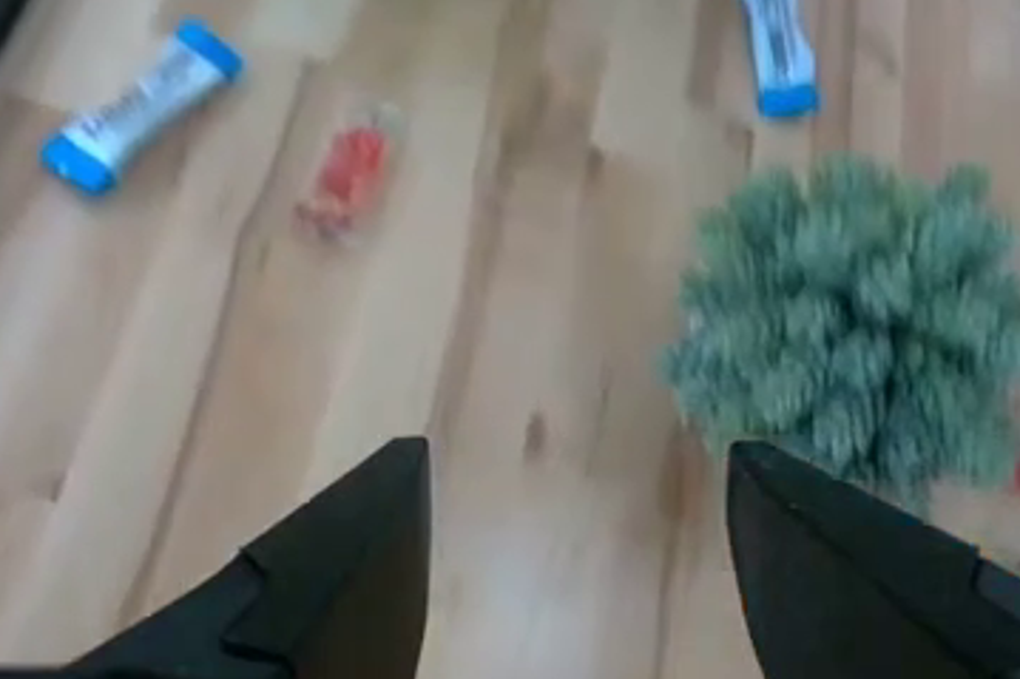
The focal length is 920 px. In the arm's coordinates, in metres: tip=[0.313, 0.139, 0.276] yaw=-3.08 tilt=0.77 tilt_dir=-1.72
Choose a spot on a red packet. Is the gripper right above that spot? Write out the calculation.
Red packet: at (342, 197)
Spot straight below the gripper: (390, 637)
Error right in the picture ≈ -0.031 m
Error up in the picture ≈ 0.191 m
Picture right, in the arm's axes = (cos(yaw), sin(yaw)) = (cos(-3.08), sin(-3.08)) = (-0.998, -0.062)
Picture up, in the arm's axes = (-sin(yaw), cos(yaw)) = (0.062, -0.998)
Move = error right * picture right + error up * picture up = -0.031 * (-0.998, -0.062) + 0.191 * (0.062, -0.998) = (0.043, -0.189) m
Goal = tip + move = (0.313, 0.139) + (0.043, -0.189) = (0.356, -0.050) m
Distance to move = sqrt(0.043^2 + (-0.189)^2) = 0.194 m
Lined up (within 0.02 m)? 0.194 >= 0.02, so no
